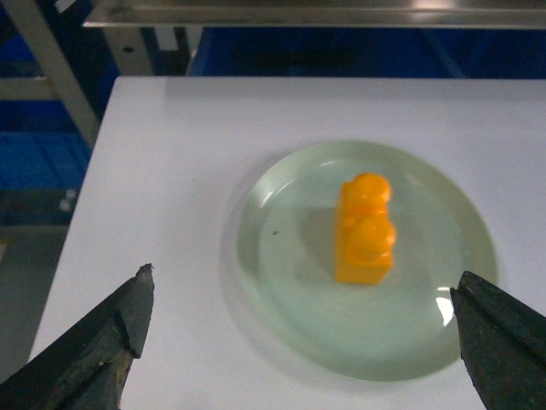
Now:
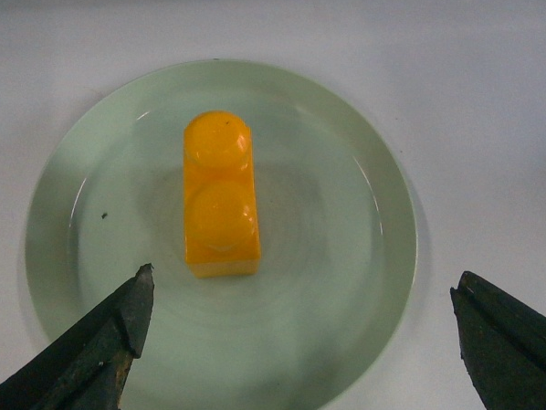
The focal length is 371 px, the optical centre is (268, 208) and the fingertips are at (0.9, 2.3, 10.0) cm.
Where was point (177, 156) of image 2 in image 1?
[324, 200]
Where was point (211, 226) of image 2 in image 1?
[369, 240]
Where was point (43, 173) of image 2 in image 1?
[243, 201]
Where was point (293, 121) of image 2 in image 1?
[404, 185]
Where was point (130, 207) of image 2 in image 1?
[292, 229]
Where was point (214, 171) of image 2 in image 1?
[370, 208]
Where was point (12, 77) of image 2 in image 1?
[218, 139]
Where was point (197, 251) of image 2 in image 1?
[354, 256]
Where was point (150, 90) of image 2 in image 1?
[310, 156]
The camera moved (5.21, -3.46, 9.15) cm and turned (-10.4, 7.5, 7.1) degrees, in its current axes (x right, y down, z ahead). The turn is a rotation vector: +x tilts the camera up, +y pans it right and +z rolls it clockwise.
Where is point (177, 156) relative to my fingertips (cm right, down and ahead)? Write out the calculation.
In image 1: (324, 200)
Lens distortion: small
Corrected for the turn = (324, 200) rotated by (10.4, -7.5, -7.1) degrees = (270, 128)
Disparity in x = 270 - 177 = 93 px
Pixels from centre = 270 - 268 = 2 px
Depth = (focal length * move right - pixels from centre * move ahead) / disparity = (371 * 5.21 - 2 * 9.15) / 93 = (1932.91 - 18.3) / 93 = 1914.61 / 93 = 20.6 cm
Right of the camera = (x - centre x) * depth / focal length = (177 - 268) * 20.6 / 371 = -5.1 cm
Down from the camera = (y - centre y) * depth / focal length = (156 - 208) * 20.6 / 371 = -2.9 cm
From the fingertips = (right, down, depth) - fingertips = (-5.1, -2.9, 20.6) - (0.9, 2.3, 10.0) = (-6.0, -5.2, 10.6) cm
Between the fingers? no
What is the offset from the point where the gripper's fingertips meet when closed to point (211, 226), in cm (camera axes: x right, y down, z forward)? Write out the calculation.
In image 1: (369, 240)
Lens distortion: small
Corrected for the turn = (369, 240) rotated by (10.4, -7.5, -7.1) degrees = (318, 163)
Disparity in x = 318 - 211 = 107 px
Pixels from centre = 318 - 268 = 50 px
Depth = (focal length * move right - pixels from centre * move ahead) / disparity = (371 * 5.21 - 50 * 9.15) / 107 = (1932.91 - 457.5) / 107 = 1475.41 / 107 = 13.8 cm
Right of the camera = (x - centre x) * depth / focal length = (211 - 268) * 13.8 / 371 = -2.1 cm
Down from the camera = (y - centre y) * depth / focal length = (226 - 208) * 13.8 / 371 = 0.7 cm
From the fingertips = (right, down, depth) - fingertips = (-2.1, 0.7, 13.8) - (0.9, 2.3, 10.0) = (-3.0, -1.6, 3.8) cm
Between the fingers? no
